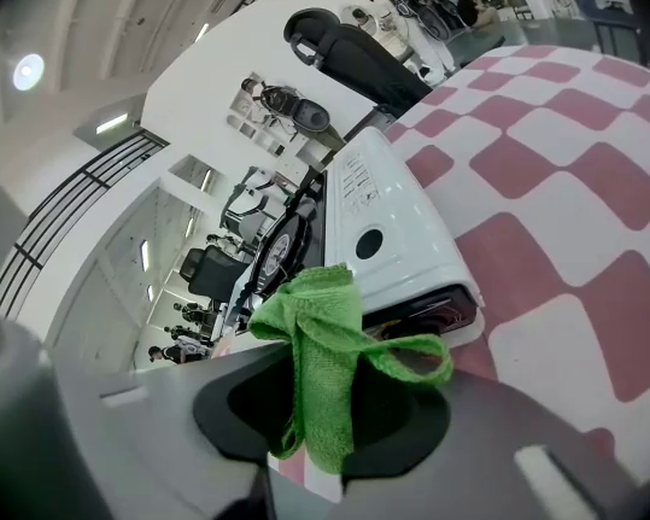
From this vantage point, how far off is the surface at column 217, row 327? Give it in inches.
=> Approximately 87.8 inches.
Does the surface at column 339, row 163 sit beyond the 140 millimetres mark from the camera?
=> Yep
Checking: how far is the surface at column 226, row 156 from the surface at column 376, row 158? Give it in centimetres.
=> Roughly 364.0 centimetres in a straight line.
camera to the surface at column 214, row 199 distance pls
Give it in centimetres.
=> 275.4 centimetres.
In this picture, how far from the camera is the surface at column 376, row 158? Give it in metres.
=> The depth is 0.159 metres.
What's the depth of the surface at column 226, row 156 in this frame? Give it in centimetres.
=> Depth: 275.6 centimetres.
